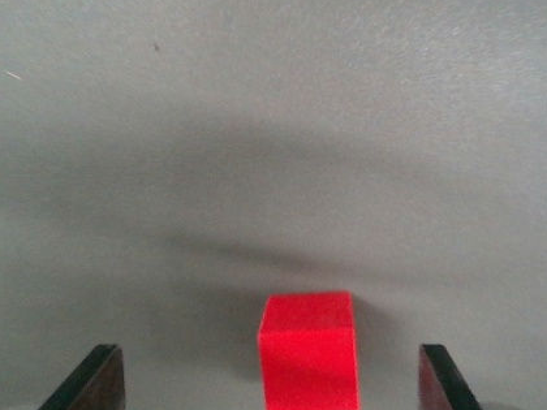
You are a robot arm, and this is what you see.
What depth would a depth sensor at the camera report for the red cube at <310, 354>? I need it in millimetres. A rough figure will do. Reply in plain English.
That's 183 mm.

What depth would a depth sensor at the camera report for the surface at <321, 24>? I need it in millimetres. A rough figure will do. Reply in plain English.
That's 195 mm.

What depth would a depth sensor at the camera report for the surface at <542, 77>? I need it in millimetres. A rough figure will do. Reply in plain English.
That's 193 mm.

